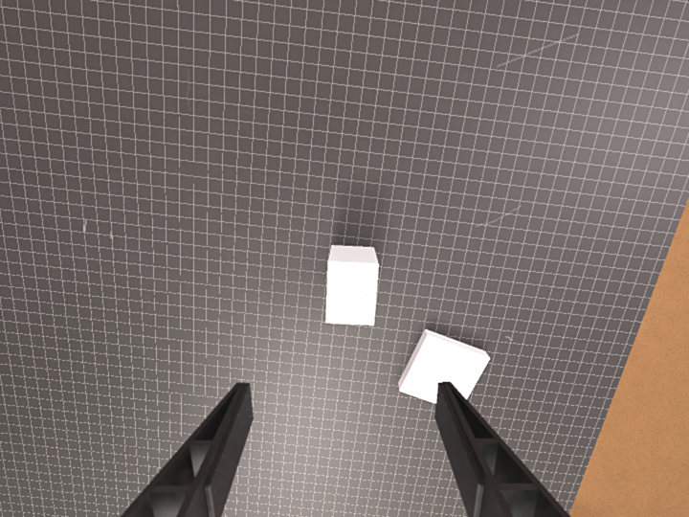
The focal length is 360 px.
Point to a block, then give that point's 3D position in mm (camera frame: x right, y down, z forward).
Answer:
(351, 284), at (4, 14, 198)

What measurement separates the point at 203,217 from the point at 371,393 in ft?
0.549

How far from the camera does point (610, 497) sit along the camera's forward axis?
4.314ft

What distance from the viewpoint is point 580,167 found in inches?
8.47

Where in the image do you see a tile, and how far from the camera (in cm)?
(440,366), 24.3 cm

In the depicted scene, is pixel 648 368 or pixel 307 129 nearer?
pixel 307 129

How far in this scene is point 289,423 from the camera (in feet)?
0.879

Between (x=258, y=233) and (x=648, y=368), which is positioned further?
(x=648, y=368)

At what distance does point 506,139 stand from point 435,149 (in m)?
0.041

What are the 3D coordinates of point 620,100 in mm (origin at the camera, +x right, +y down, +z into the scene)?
(157, -90, 205)

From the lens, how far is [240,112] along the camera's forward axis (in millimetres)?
209

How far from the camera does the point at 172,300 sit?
24.2 centimetres

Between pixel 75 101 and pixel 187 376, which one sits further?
pixel 187 376

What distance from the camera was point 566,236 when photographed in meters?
0.227

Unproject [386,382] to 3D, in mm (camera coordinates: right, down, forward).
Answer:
(30, 88, 257)

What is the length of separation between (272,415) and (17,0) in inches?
11.50

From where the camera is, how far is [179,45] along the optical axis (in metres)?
0.200

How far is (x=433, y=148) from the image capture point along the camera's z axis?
0.700ft

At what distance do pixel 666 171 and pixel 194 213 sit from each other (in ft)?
0.942
